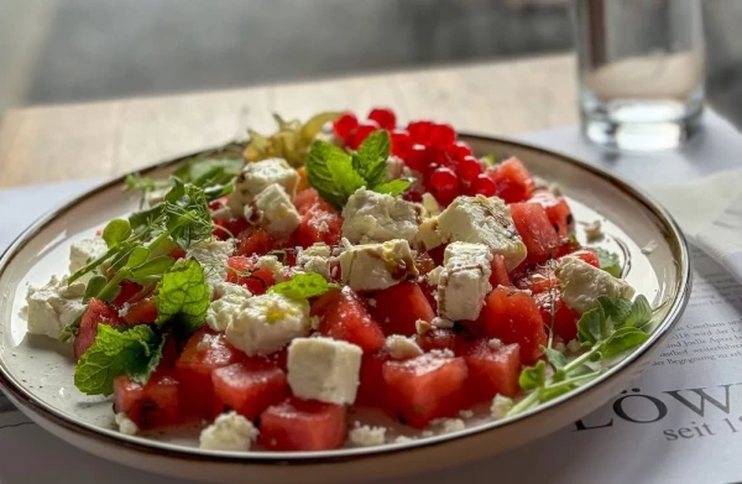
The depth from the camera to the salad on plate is 52 centimeters.
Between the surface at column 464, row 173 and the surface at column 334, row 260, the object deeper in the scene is the surface at column 464, row 173.
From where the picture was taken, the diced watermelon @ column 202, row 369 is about 50 centimeters away.
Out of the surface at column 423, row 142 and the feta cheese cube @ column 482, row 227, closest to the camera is the feta cheese cube @ column 482, row 227.
